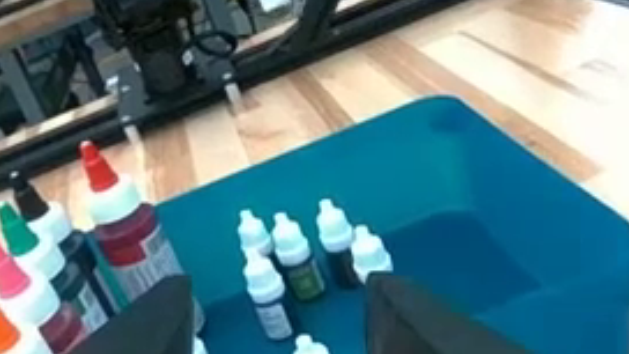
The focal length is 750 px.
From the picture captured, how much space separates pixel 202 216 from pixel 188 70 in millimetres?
343

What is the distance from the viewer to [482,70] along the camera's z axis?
612 millimetres

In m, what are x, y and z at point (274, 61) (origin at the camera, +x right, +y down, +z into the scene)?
(-0.044, -0.117, 0.765)

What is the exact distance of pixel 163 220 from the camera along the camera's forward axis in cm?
41.3

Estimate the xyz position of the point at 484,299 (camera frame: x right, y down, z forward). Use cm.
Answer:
(7.9, 5.8, 36.9)

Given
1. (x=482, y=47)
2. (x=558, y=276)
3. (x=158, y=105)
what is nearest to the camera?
(x=558, y=276)

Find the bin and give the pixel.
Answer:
(442,290)

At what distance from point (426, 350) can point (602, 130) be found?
16.57 inches

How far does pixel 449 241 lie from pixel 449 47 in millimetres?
301

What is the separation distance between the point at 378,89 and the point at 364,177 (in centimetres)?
23.2

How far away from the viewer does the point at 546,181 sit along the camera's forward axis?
1.109ft

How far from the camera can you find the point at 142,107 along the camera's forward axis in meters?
0.740

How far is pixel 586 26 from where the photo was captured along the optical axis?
24.36 inches

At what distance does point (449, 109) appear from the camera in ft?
1.382

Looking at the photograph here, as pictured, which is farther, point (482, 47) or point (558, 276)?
point (482, 47)

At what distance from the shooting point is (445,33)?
71.2 centimetres

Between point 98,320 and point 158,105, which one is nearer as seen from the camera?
point 98,320

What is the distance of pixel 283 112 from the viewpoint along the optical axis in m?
0.672
